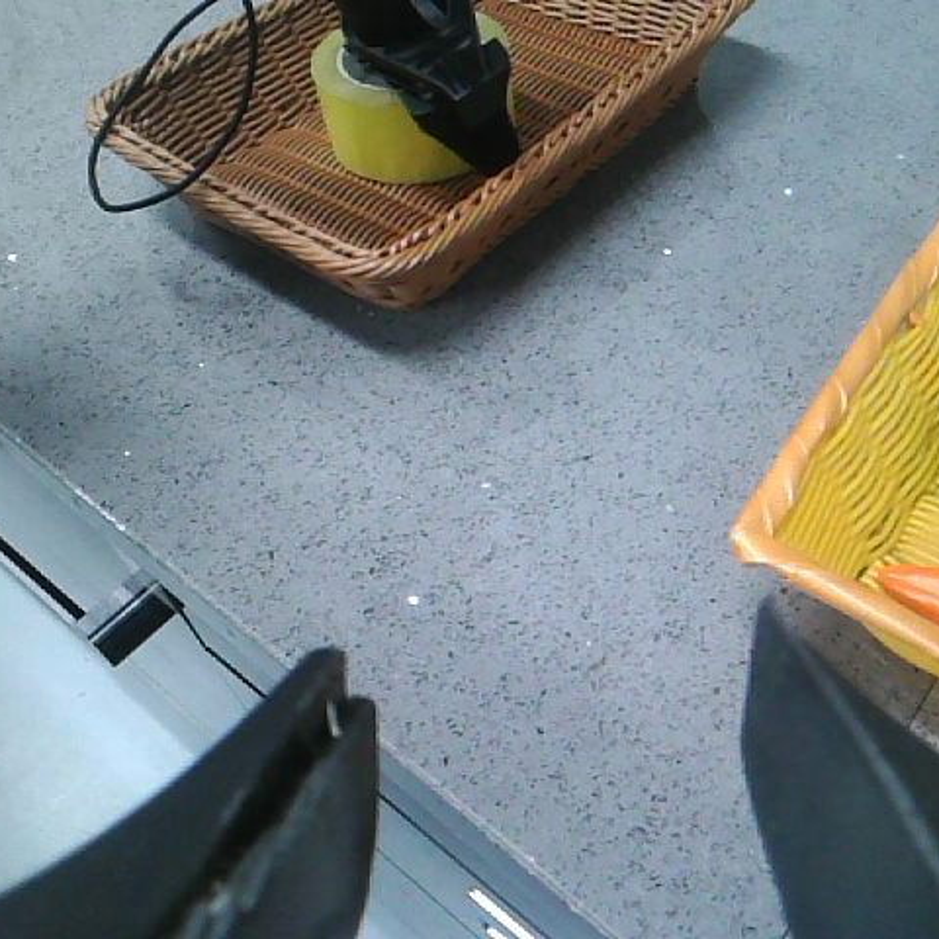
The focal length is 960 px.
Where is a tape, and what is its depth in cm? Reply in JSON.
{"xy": [380, 145], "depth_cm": 52.6}
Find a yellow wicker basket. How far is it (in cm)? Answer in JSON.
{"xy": [867, 490], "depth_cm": 36.3}
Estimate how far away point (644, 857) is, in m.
0.32
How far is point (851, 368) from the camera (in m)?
0.36
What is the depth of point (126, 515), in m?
0.42
